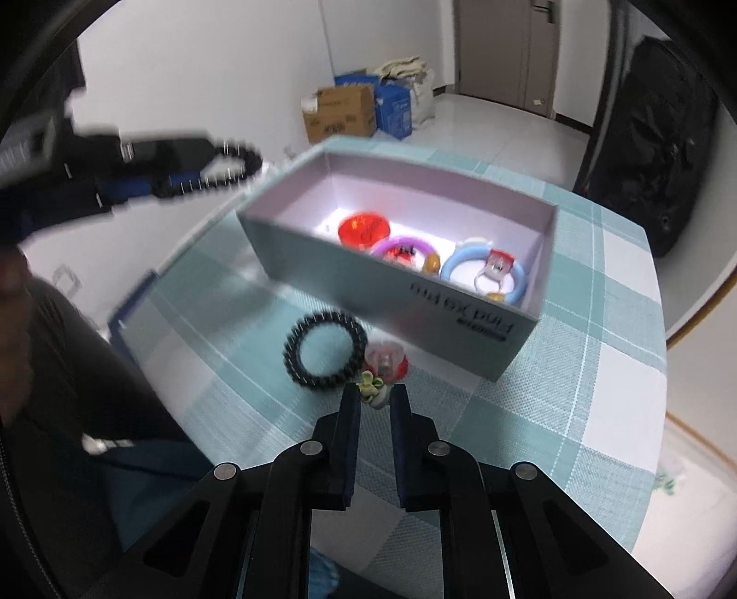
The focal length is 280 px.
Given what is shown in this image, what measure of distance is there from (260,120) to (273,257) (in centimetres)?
104.2

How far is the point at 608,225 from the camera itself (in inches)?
8.34

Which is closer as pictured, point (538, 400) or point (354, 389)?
point (354, 389)

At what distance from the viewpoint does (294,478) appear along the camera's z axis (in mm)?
64

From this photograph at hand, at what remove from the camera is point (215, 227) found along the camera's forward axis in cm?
25.6

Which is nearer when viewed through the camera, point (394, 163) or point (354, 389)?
point (354, 389)

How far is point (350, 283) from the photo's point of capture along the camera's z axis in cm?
14.8

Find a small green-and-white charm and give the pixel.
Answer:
[372,387]

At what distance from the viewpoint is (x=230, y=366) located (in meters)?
0.167

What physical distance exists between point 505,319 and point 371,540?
0.119m

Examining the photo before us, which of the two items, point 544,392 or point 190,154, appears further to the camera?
point 544,392

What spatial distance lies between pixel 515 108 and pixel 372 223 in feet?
7.852

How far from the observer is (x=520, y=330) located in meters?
0.104

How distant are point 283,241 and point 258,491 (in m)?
0.131

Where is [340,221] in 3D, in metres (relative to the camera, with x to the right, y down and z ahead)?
(-0.030, -0.085, 0.235)

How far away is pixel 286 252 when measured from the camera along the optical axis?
0.530ft

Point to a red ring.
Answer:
(387, 362)

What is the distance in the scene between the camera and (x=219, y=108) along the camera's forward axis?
668mm

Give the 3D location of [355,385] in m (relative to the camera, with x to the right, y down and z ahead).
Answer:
(-0.008, 0.028, 0.116)
